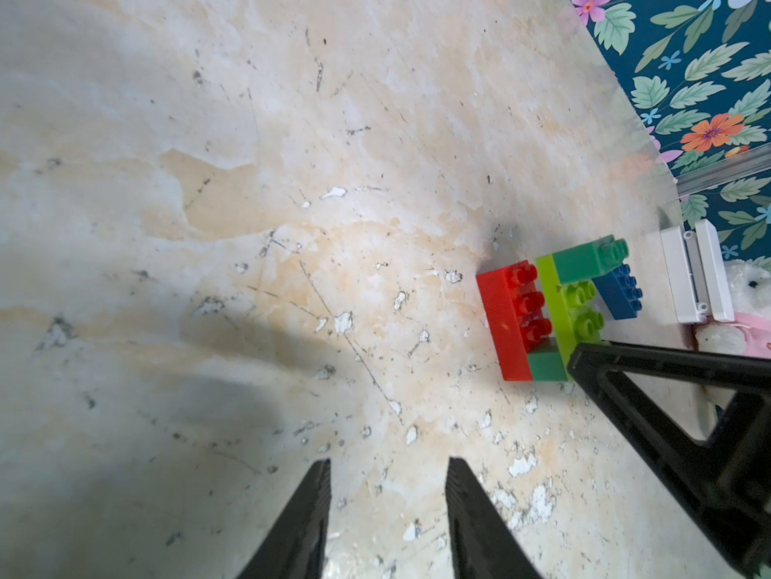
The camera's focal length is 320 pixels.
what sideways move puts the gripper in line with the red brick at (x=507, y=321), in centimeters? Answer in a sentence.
The lateral offset of the red brick at (x=507, y=321) from the gripper fingertips is 6.8 cm right.

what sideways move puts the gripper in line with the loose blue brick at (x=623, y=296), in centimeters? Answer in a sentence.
The lateral offset of the loose blue brick at (x=623, y=296) from the gripper fingertips is 22.2 cm right.

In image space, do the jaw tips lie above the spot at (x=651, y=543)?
Yes.

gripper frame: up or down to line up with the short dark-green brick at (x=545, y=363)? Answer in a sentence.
To aim directly at the short dark-green brick at (x=545, y=363), the end effector must shift, in its own frame, down.

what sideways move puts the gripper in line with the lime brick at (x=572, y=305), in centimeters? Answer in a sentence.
The lateral offset of the lime brick at (x=572, y=305) from the gripper fingertips is 9.6 cm right.

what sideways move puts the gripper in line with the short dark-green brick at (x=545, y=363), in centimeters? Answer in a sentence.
The lateral offset of the short dark-green brick at (x=545, y=363) from the gripper fingertips is 8.6 cm right.

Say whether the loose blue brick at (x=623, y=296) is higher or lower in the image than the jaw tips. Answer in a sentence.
In the image, the loose blue brick at (x=623, y=296) appears higher than the jaw tips.

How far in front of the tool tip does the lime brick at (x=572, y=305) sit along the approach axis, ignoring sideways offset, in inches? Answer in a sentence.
Projected onto the approach axis, the distance from the fingertips to the lime brick at (x=572, y=305) comes to 3.5 in.

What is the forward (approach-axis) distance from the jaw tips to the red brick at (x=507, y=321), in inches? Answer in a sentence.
The axial distance from the jaws to the red brick at (x=507, y=321) is 3.9 in.

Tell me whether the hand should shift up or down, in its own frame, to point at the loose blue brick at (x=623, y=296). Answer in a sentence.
In the tool frame, pointing straight at the loose blue brick at (x=623, y=296) requires the gripper to move down.

